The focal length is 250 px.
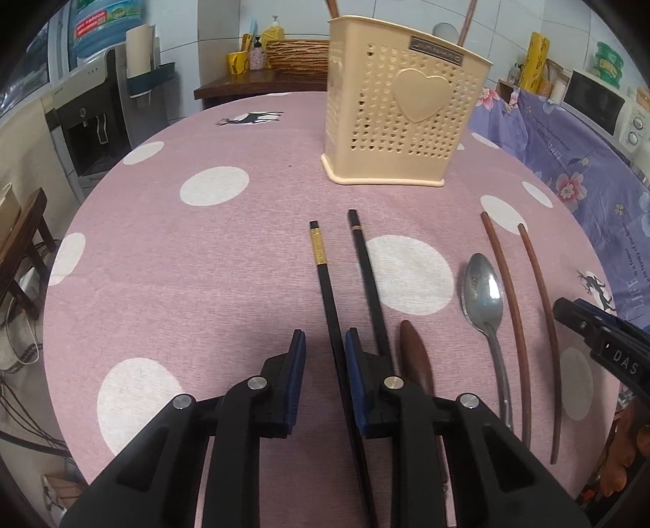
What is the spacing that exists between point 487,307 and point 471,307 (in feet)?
0.037

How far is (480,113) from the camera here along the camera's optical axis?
0.557 meters

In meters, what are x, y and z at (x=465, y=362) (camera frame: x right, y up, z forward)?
(0.085, -0.055, 0.127)

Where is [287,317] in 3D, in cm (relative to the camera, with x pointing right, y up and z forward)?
(-2.2, -2.5, 13.8)

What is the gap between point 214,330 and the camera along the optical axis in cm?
12.8

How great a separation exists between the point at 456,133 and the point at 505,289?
15.4 centimetres

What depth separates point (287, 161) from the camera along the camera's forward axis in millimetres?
243

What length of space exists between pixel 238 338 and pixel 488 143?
0.585 m

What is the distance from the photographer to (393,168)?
0.219 metres

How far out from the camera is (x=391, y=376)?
80 millimetres

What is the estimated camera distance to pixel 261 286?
148 millimetres

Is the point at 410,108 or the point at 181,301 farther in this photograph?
the point at 410,108

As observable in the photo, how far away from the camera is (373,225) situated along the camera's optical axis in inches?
7.51

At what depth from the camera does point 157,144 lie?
0.278 m

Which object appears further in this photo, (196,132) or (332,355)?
(196,132)

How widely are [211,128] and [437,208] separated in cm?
33.5

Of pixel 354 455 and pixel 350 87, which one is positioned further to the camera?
pixel 350 87
